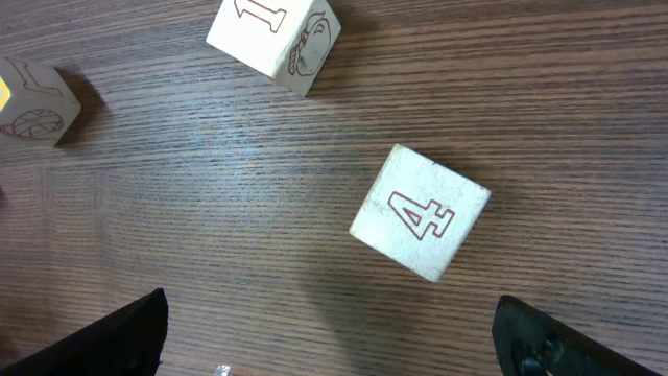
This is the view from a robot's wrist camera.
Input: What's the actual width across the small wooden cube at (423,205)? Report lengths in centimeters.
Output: Maybe 2.9 cm.
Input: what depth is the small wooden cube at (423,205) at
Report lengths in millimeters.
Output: About 95 mm.
